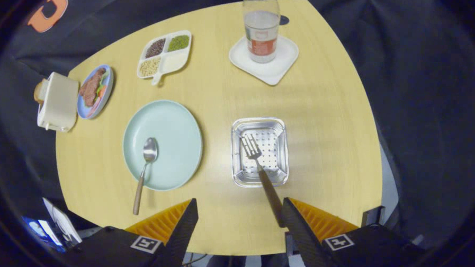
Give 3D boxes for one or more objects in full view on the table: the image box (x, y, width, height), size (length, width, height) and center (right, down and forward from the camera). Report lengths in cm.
- light blue round plate: [123, 100, 79, 91], [21.9, 20.8, 1.7], [-17.4, 3.3, 34.1] cm

